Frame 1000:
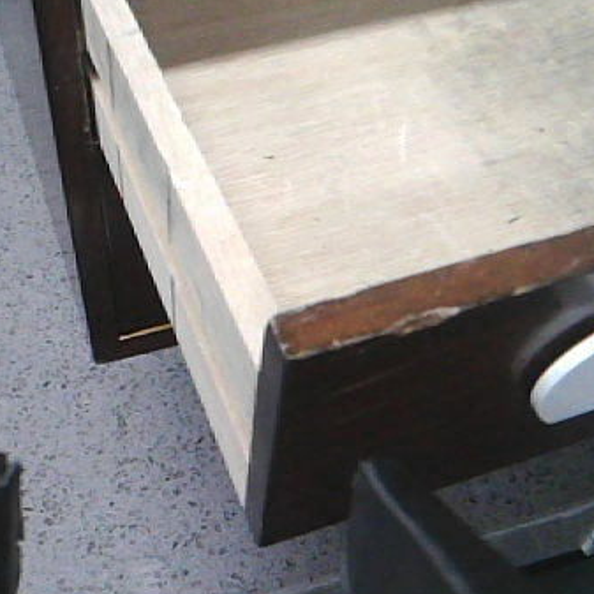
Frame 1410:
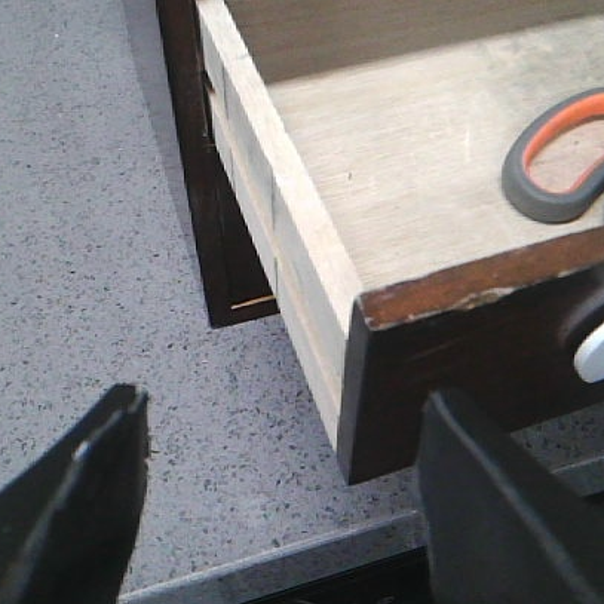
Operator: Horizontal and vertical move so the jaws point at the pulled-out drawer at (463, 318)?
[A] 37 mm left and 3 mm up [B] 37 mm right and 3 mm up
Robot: [B] 37 mm right and 3 mm up
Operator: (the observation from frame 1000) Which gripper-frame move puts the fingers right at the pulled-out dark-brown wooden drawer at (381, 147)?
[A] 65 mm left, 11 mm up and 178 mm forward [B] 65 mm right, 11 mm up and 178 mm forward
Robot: [B] 65 mm right, 11 mm up and 178 mm forward
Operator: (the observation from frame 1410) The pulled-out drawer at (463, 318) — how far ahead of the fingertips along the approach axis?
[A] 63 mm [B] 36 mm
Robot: [B] 36 mm
